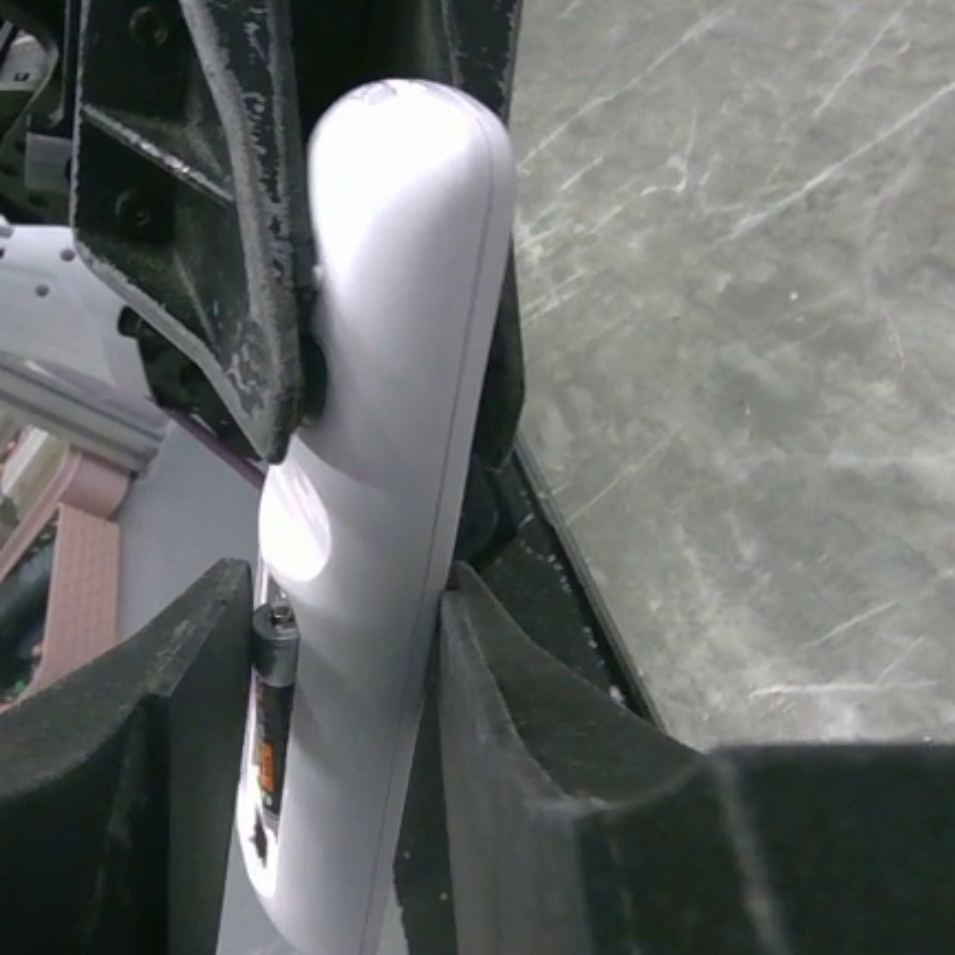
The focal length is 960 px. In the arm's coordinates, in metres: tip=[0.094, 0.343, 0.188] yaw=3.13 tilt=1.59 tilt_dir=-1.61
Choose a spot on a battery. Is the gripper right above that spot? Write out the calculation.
Battery: at (274, 623)
Where the gripper would land: (342, 578)
Gap right in the picture ≈ -0.007 m
Gap up in the picture ≈ -0.008 m
Picture right, in the arm's axes = (cos(yaw), sin(yaw)) = (cos(3.13), sin(3.13)) = (-1.000, 0.012)
Picture up, in the arm's axes = (-sin(yaw), cos(yaw)) = (-0.012, -1.000)
Move = gap right * picture right + gap up * picture up = -0.007 * (-1.000, 0.012) + (-0.008) * (-0.012, -1.000) = (0.007, 0.008) m
New position = tip + move = (0.094, 0.343) + (0.007, 0.008) = (0.101, 0.351) m
Length of the move = sqrt(0.007^2 + 0.008^2) = 0.011 m
Lined up (within 0.02 m)? 0.011 < 0.02, so yes
